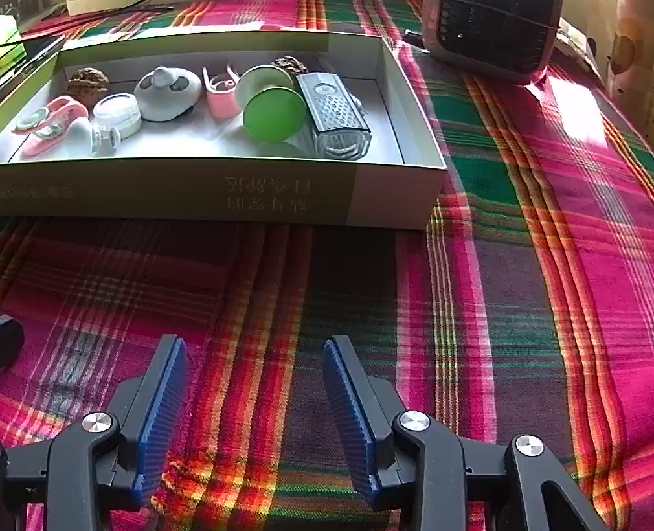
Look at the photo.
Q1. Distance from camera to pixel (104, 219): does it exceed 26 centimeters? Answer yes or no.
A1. No.

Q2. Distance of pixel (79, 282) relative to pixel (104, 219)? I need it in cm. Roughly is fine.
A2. It comes to 4 centimeters.

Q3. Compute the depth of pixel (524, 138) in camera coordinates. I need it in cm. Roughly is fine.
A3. Maybe 25 centimeters.

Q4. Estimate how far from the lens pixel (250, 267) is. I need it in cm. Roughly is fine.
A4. Looks like 16 centimeters.

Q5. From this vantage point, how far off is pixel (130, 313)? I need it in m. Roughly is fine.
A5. Its depth is about 0.14 meters.

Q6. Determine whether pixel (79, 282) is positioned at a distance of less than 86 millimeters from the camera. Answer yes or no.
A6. No.

